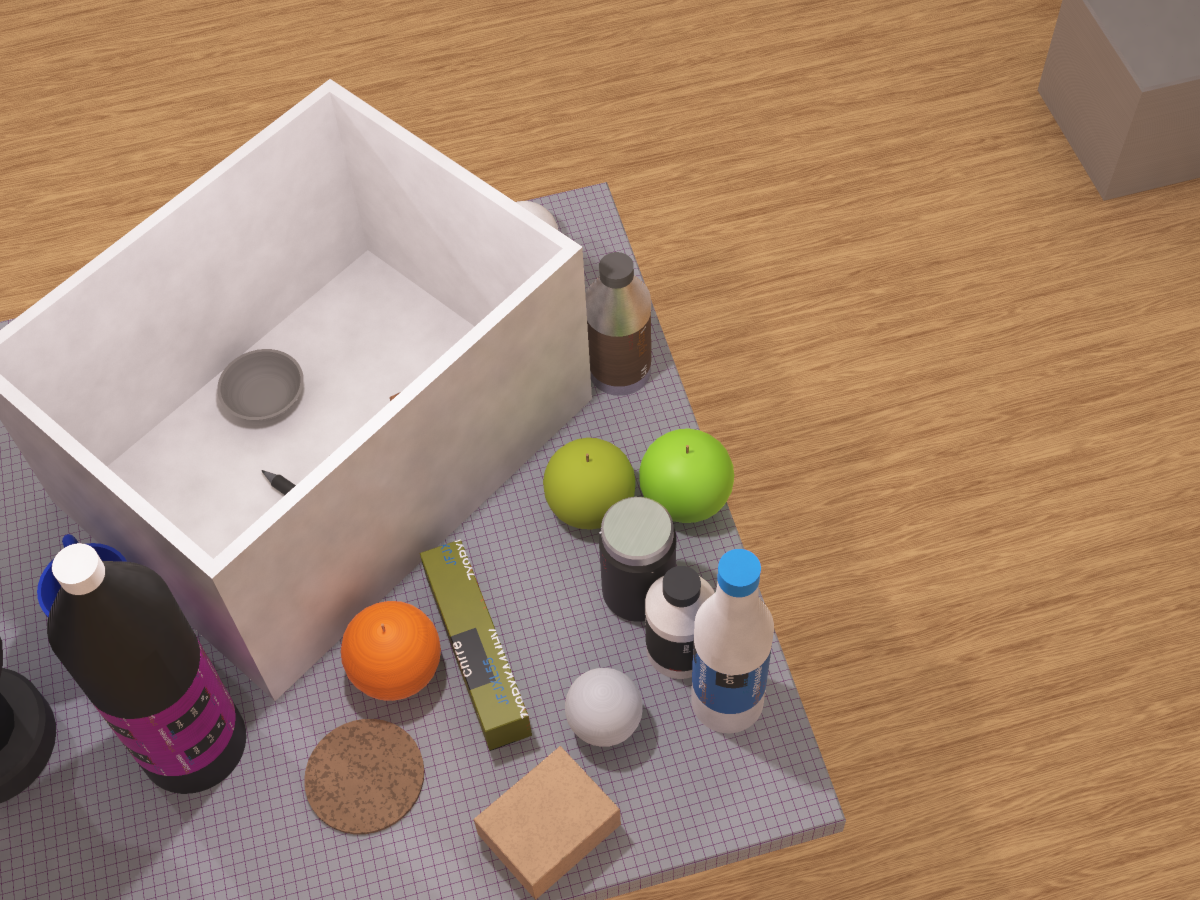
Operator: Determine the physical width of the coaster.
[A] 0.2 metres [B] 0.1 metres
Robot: [B]
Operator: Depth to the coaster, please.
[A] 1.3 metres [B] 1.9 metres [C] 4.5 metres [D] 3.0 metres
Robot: [A]
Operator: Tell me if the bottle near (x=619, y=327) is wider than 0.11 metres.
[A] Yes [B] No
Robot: [B]
